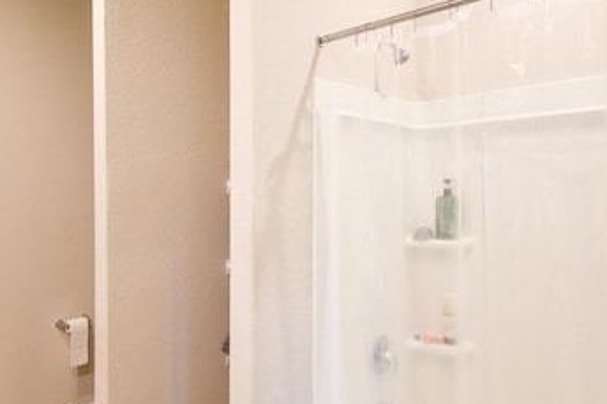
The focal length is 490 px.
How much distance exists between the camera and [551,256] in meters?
1.44

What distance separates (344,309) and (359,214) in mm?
328

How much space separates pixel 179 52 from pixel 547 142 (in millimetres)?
1778

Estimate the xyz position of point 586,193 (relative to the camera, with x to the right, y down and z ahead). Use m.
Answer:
(0.79, -0.02, 1.36)

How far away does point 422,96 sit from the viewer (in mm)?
1617

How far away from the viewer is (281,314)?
1.61m

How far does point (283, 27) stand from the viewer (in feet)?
5.17

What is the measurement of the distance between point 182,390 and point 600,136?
217 centimetres

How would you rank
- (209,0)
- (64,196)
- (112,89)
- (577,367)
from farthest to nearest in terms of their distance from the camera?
(64,196) > (209,0) > (112,89) > (577,367)

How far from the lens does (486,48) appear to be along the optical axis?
1421mm

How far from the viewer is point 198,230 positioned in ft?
8.43

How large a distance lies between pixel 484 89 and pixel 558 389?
3.07 ft

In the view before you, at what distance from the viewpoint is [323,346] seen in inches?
66.5

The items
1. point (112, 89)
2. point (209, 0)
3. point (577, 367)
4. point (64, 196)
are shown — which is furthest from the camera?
point (64, 196)

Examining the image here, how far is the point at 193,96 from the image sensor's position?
252 cm

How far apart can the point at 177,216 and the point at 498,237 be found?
5.16ft

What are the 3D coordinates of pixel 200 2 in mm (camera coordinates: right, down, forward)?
(-537, -1039, 2545)

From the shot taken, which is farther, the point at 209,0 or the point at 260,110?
the point at 209,0

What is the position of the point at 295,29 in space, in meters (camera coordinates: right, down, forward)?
(-0.03, -0.57, 1.62)

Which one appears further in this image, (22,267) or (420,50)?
(22,267)

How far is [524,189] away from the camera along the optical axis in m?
1.44

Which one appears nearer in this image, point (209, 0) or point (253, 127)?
point (253, 127)

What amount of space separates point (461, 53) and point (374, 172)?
1.51ft
